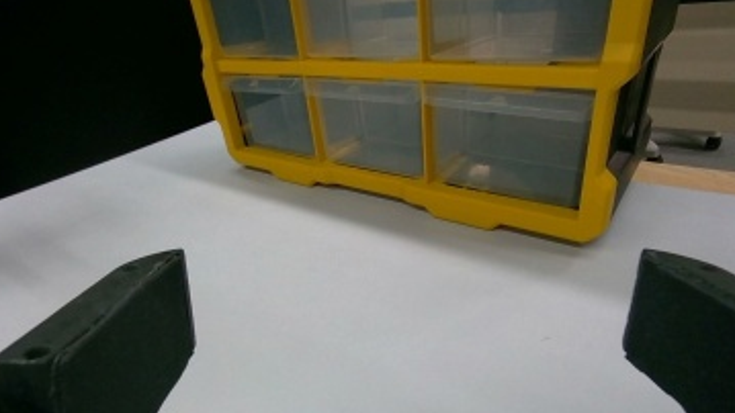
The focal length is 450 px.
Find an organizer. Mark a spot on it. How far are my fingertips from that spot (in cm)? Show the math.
Where the fingertips would meet: at (402, 269), depth: about 11.2 cm
Organizer: at (449, 99), depth: about 30.6 cm
Forward = object depth - fingertip depth = 30.6 - 11.2 = 19.4 cm
Right of the fingertips: about 4.8 cm
Down from the fingertips: about -10.3 cm
Straight-line distance = sqrt(forward^2 + right^2 + down^2) = sqrt(19.4^2 + 4.8^2 + (-10.3)^2) = 22.5 cm
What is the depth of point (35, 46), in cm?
109.5
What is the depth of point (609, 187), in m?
0.271
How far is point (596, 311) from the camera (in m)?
0.251
